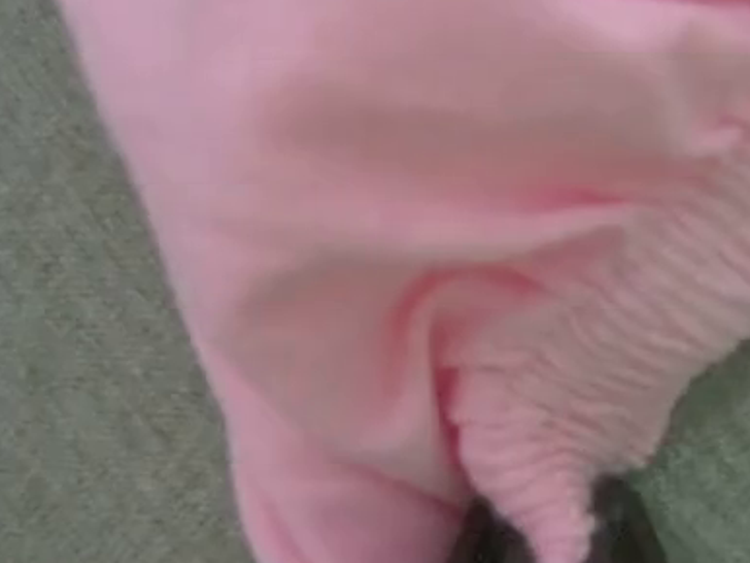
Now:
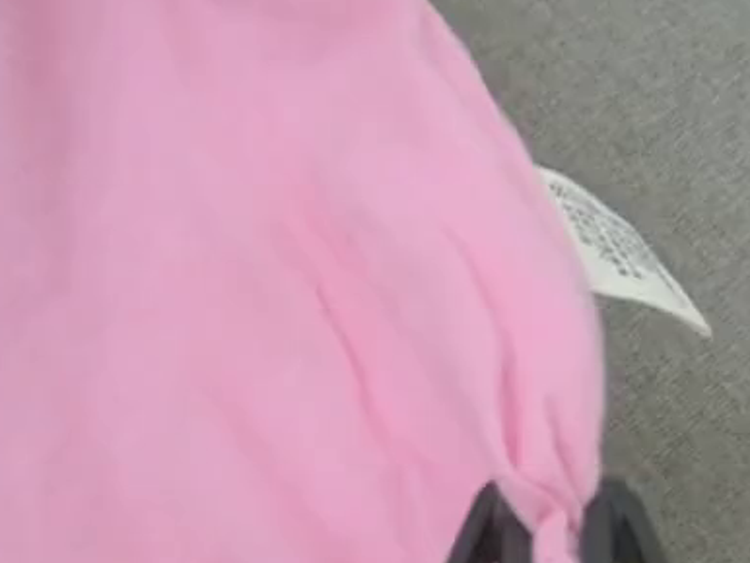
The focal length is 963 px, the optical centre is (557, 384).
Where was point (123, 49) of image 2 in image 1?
out of view
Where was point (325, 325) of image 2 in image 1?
out of view
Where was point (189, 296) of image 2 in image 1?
out of view
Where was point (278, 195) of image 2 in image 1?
out of view
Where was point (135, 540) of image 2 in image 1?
out of view
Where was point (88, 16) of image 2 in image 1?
out of view
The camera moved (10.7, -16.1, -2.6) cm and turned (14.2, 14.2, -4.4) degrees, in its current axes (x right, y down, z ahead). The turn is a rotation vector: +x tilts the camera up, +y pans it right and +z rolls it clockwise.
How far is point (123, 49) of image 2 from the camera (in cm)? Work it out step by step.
Match in image 1: out of view, so can't triangulate
Depth by eye ≈ 18.2 cm
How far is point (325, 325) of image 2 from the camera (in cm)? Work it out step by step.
Match in image 1: out of view, so can't triangulate
Depth by eye ≈ 16.9 cm
